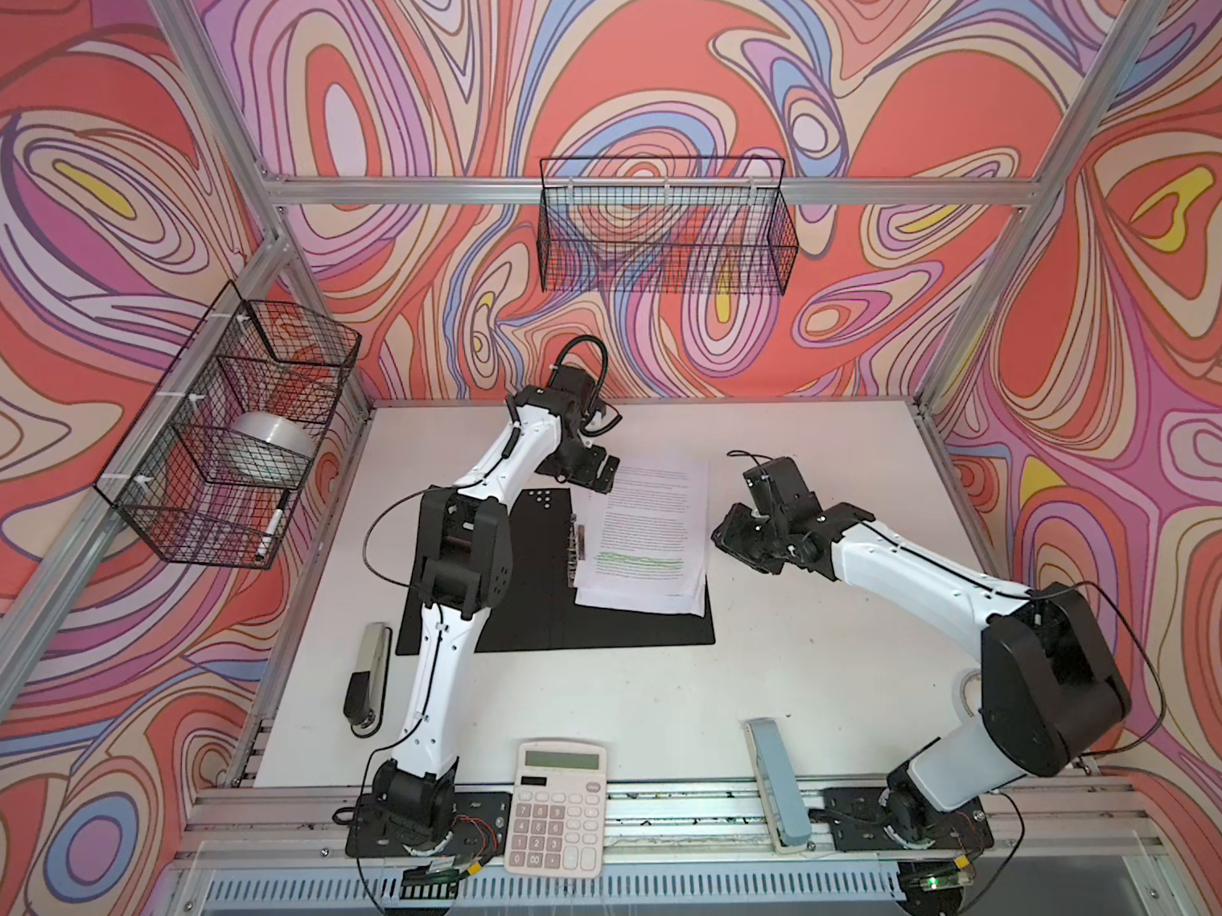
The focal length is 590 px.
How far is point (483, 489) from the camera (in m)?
0.642
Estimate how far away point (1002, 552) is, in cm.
103.9
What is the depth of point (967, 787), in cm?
58.4
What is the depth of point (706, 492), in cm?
107.9
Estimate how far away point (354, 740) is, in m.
0.816
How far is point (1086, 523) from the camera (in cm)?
84.7
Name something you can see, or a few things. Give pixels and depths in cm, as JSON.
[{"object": "black grey stapler", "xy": [364, 698], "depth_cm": 79.8}, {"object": "white desk calculator", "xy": [561, 786], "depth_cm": 75.5}]
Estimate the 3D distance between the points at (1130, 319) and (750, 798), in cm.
80.7
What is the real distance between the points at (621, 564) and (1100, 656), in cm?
64.6
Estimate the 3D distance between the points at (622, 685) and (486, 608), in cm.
31.3
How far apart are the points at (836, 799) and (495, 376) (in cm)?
93.9
